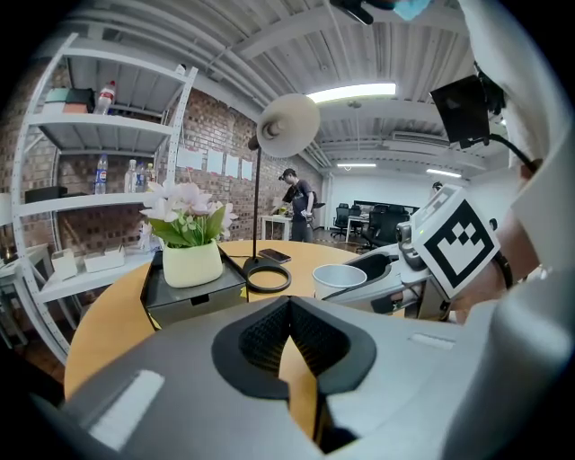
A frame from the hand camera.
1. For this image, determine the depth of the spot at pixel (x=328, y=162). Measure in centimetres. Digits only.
407.6
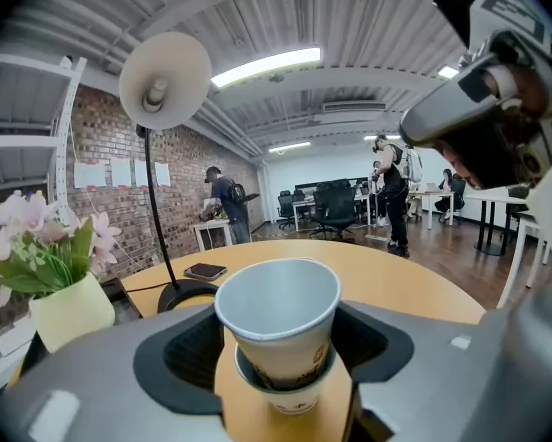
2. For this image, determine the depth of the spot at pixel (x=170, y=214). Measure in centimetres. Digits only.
163.1
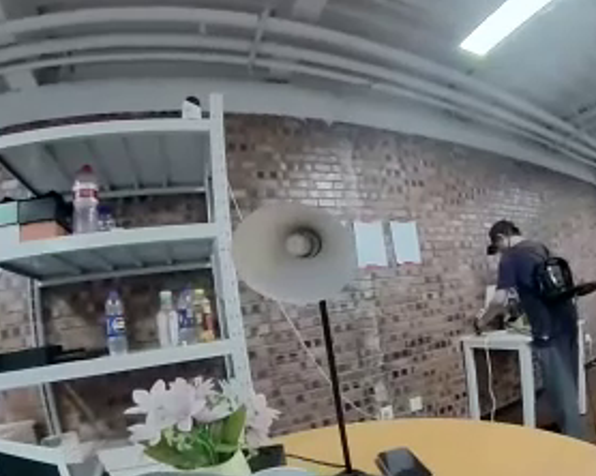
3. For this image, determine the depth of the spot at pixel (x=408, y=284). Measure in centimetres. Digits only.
203.3
